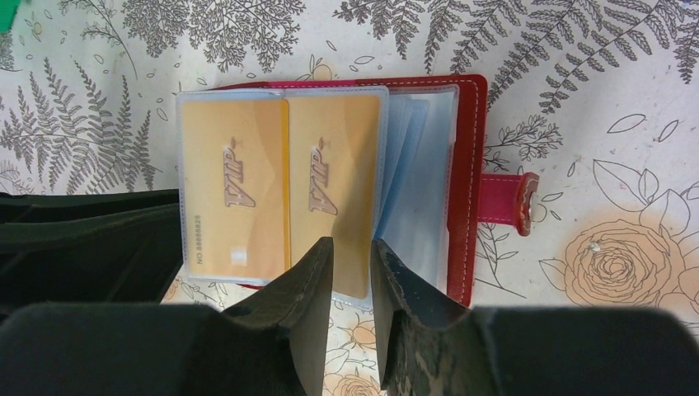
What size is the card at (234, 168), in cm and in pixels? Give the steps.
Real size ≈ 8.5 cm
Edge pixels: (234, 100), (236, 277)
Size in pixels = √((236 - 234)² + (277 - 100)²) = 177 px
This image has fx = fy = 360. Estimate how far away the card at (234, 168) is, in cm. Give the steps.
Distance = focal length · real size / size in pixels = 360 · 8.5 / 177 = 17.3 cm
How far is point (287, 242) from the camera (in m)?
0.167
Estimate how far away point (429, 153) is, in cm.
14.8
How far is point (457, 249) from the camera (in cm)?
15.4
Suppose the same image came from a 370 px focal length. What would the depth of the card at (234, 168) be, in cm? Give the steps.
Distance = focal length · real size / size in pixels = 370 · 8.5 / 177 = 17.8 cm
